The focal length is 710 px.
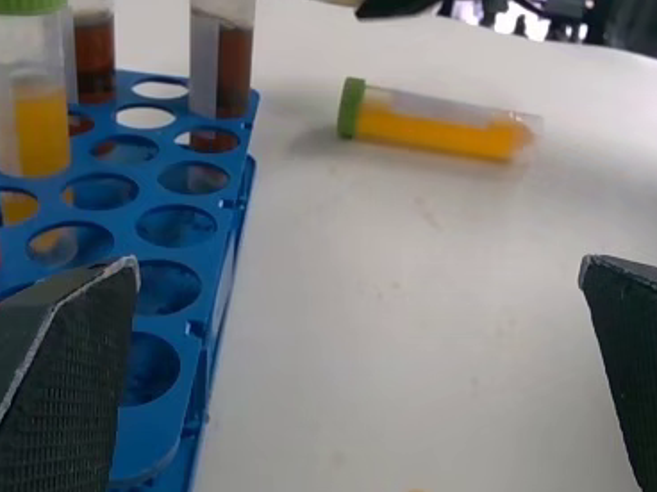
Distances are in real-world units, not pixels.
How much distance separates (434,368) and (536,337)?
4.9cm

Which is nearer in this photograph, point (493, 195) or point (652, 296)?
point (652, 296)

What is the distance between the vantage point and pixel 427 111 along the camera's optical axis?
40.7cm

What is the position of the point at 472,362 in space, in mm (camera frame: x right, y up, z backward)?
(53, -44, -266)

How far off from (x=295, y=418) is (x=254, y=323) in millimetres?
50

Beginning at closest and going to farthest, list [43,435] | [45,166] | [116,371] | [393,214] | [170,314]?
[43,435], [116,371], [170,314], [45,166], [393,214]

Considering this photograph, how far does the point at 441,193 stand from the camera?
1.238ft

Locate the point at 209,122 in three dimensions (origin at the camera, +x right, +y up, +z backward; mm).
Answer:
(-54, 57, -318)

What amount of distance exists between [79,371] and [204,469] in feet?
0.47

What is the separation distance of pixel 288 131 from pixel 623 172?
203 mm

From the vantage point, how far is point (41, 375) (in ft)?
0.23

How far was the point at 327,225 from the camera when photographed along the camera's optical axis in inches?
13.28

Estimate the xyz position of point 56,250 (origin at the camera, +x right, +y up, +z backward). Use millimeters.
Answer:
(-92, -2, -233)

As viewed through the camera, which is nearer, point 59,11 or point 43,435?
point 43,435

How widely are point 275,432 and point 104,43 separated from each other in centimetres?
19.5

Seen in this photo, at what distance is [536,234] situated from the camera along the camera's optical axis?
353 millimetres

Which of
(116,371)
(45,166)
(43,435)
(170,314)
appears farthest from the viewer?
(45,166)

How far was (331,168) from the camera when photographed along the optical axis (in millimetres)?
386

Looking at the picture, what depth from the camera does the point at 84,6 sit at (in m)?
0.30

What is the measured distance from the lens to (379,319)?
28.1 centimetres

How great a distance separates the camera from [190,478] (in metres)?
0.20

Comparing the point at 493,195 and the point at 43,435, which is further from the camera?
the point at 493,195

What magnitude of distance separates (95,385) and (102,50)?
26.5cm
